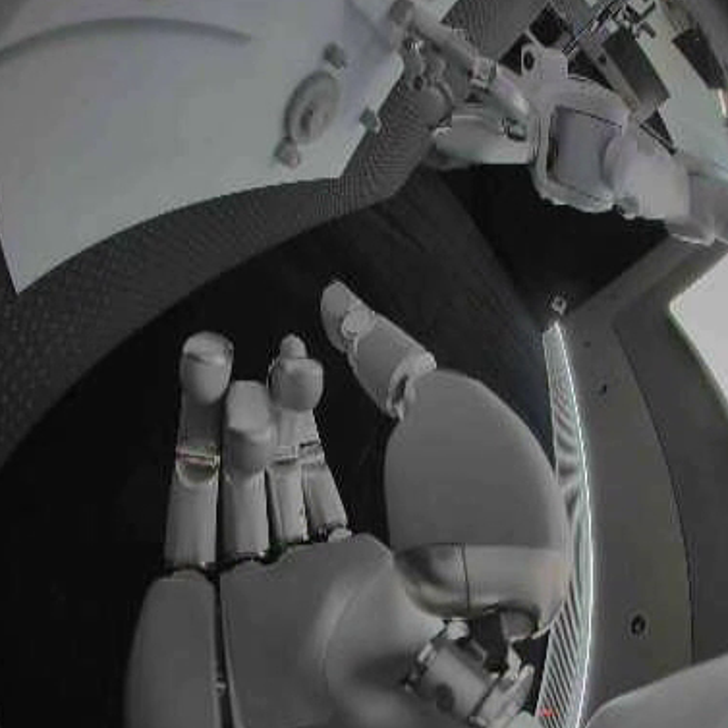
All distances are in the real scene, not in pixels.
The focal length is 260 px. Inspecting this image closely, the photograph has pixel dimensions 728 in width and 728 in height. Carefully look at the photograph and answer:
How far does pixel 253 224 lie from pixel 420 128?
1.357 ft

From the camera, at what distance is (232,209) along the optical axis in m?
0.222

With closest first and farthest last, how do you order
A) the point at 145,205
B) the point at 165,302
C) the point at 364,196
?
the point at 145,205, the point at 165,302, the point at 364,196

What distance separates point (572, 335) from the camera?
254.0cm

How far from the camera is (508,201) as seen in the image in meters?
2.400

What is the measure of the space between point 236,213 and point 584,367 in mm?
3288

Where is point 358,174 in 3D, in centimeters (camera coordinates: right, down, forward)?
(-0.8, -26.7, 41.7)

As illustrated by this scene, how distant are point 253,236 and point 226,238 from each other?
51 millimetres

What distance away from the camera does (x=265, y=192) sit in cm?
24.8

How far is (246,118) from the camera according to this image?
15.2 centimetres

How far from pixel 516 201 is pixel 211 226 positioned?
3.098m

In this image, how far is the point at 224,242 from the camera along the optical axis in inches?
9.70

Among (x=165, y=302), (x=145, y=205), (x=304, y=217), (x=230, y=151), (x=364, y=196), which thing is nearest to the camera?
(x=145, y=205)

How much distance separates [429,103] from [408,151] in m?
0.130

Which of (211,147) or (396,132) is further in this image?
(396,132)

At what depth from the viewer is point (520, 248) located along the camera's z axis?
2594 mm

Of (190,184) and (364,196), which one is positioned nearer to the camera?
(190,184)

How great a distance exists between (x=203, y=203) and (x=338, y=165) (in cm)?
21.7

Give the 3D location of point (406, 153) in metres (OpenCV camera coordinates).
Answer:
(0.101, -0.391, 0.531)

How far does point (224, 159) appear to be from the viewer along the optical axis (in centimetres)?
16.5

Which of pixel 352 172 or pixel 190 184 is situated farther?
pixel 352 172

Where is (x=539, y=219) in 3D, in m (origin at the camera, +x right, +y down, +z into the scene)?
(1.943, -1.307, 2.371)

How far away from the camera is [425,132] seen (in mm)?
512
